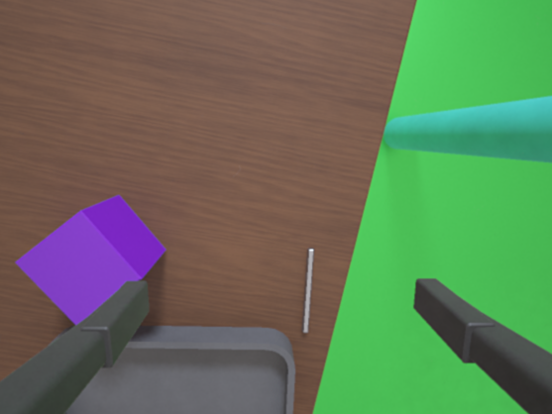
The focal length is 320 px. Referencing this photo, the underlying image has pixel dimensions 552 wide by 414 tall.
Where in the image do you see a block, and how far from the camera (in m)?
(92, 257), 0.193 m

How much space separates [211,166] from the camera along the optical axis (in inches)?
9.41

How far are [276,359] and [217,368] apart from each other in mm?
51

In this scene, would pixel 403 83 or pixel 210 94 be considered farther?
pixel 403 83

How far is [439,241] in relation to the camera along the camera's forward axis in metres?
1.02

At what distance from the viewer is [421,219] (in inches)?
39.60

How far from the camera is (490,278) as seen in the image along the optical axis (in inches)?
41.74

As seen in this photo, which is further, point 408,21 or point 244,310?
point 244,310

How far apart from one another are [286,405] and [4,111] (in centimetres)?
30.7

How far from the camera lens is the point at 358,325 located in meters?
1.07

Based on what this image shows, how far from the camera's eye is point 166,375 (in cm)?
27.1

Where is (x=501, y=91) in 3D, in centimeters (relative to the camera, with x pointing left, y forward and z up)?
(-64.0, 93.6, 32.8)

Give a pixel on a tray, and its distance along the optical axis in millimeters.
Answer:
[188,388], 275 millimeters

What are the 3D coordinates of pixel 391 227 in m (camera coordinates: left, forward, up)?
(-0.355, 1.007, -0.062)

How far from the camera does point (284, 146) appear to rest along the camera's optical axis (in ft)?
0.78

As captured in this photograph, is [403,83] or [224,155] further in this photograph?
[403,83]

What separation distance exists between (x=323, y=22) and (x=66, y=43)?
17.7cm

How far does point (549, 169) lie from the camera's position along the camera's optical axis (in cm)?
99.2

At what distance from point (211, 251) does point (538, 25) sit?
1139 mm
